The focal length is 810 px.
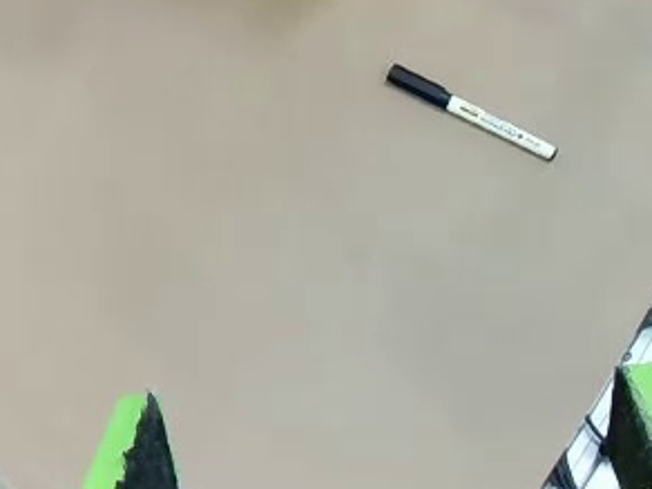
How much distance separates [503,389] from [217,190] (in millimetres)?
228

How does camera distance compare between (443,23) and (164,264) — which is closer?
(164,264)

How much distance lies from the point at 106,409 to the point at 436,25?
0.374 metres

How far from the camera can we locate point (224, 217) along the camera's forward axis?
0.530 metres

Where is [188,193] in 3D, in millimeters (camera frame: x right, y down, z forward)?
(-91, -33, 534)

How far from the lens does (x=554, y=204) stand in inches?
22.19

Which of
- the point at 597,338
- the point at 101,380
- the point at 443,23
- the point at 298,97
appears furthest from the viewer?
the point at 443,23

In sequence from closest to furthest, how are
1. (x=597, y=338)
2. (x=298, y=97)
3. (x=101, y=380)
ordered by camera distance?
(x=101, y=380) → (x=597, y=338) → (x=298, y=97)

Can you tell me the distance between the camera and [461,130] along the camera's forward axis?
57.6cm

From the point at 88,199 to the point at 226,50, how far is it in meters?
0.153

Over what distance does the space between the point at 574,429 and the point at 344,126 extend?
10.29 inches

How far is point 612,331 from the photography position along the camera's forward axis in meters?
0.532

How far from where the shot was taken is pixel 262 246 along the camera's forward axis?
526mm

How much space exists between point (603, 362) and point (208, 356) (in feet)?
0.853

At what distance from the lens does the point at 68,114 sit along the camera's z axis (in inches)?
21.43

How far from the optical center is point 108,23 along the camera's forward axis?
0.577 meters

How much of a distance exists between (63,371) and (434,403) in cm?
23.0

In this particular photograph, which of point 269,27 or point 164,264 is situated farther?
point 269,27

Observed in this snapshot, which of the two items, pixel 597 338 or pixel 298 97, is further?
pixel 298 97

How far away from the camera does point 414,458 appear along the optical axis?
48.5 cm

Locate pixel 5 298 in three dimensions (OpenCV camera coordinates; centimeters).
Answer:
(-20.5, 3.8, 49.2)

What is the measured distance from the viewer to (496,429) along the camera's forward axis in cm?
49.8

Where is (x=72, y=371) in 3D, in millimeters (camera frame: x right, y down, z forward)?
(-155, 81, 480)
